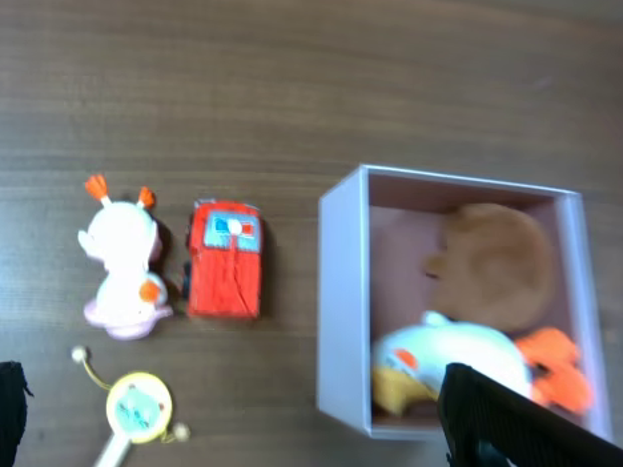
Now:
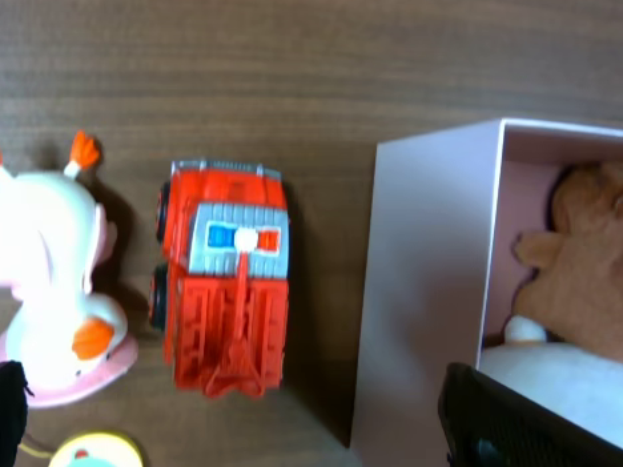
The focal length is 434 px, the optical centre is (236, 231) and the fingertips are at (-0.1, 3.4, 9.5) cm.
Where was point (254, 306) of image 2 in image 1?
[240, 266]
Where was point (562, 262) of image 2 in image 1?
[445, 268]
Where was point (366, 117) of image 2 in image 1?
[312, 183]
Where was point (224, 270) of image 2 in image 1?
[223, 245]
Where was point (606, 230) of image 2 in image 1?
[461, 241]
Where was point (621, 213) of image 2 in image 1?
[467, 229]
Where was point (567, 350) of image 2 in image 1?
[455, 323]
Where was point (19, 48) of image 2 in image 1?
[114, 146]
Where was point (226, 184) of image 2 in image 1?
[226, 207]
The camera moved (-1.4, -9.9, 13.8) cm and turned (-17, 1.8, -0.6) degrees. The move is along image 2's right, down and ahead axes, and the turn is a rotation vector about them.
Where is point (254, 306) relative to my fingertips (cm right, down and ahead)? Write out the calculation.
Match in image 1: (240, 266)
Lens distortion: small
With the camera's turn undone = (240, 266) rotated by (17, -1.8, 0.6) degrees = (227, 136)
Parallax in y = 136 - 306 = -170 px
Pixels from centre = 136 - 231 = -95 px
Depth = (focal length * move down - pixels from centre * move ahead) / parallax = (434 * (-9.9) - (-95) * 13.8) / (-170) = (-4296.6 - (-1311)) / (-170) = -2985.6 / (-170) = 17.6 cm
Right of the camera = (x - centre x) * depth / focal length = (254 - 236) * 17.6 / 434 = 0.7 cm
Down from the camera = (y - centre y) * depth / focal length = (306 - 231) * 17.6 / 434 = 3.0 cm
Offset = (right, down, depth) - fingertips = (0.7, 3.0, 17.6) - (-0.1, 3.4, 9.5) = (0.8, -0.4, 8.1) cm
Is that point where the fingertips would close? no
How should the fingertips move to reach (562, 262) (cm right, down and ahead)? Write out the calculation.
Match in image 1: (445, 268)
Lens distortion: small
With the camera's turn undone = (445, 268) rotated by (17, -1.8, 0.6) degrees = (432, 140)
Parallax in x = 432 - 562 = -130 px
Pixels from centre = 432 - 236 = 196 px
Depth = (focal length * move right - pixels from centre * move ahead) / parallax = (434 * (-1.4) - 196 * 13.8) / (-130) = (-607.6 - 2704.8) / (-130) = -3312.4 / (-130) = 25.5 cm
Right of the camera: about 19.5 cm
Down from the camera: about 1.9 cm
Offset = (right, down, depth) - fingertips = (19.5, 1.9, 25.5) - (-0.1, 3.4, 9.5) = (19.6, -1.5, 16.0) cm
Is that point where the fingertips would close? no
